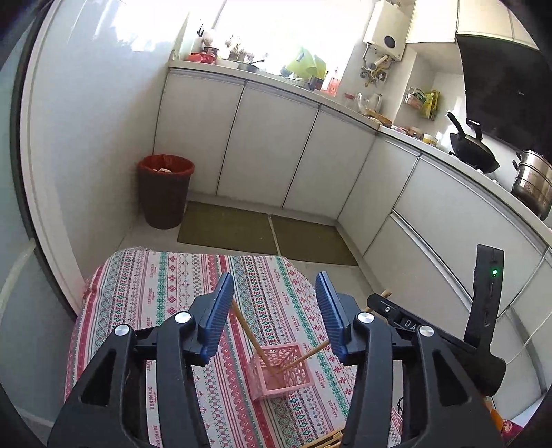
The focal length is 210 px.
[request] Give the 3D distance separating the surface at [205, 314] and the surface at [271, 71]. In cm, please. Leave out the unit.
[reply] 170.2
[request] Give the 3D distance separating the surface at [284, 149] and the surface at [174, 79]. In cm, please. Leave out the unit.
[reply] 69.6
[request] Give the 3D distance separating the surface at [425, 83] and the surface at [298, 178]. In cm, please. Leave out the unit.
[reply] 139.1
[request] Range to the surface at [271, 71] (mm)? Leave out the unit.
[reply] 1293
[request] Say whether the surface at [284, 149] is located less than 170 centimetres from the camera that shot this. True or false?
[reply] true
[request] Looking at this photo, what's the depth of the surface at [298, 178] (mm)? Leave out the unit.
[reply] 1208
